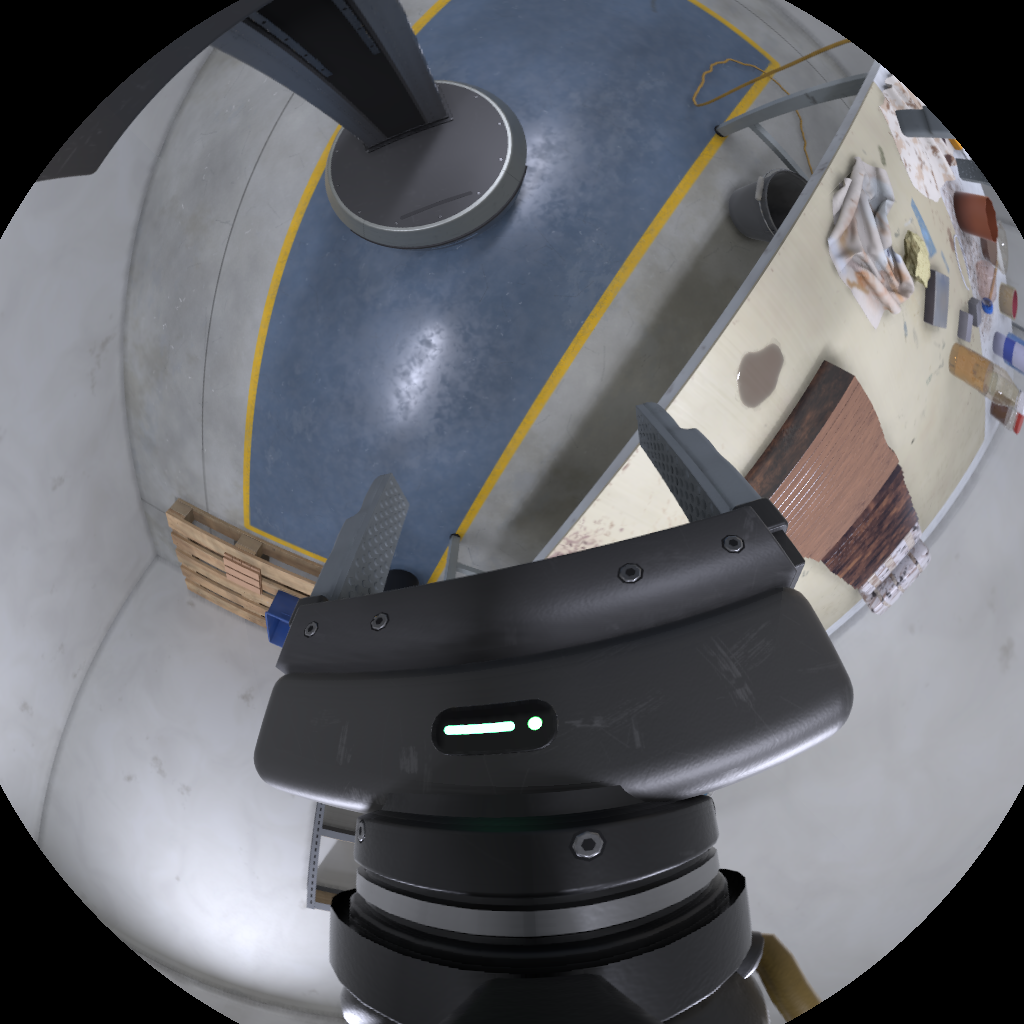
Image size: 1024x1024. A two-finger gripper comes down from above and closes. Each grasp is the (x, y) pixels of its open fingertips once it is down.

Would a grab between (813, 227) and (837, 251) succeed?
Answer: No

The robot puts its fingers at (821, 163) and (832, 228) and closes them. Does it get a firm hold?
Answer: No

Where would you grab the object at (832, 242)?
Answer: [[839, 171], [846, 233]]

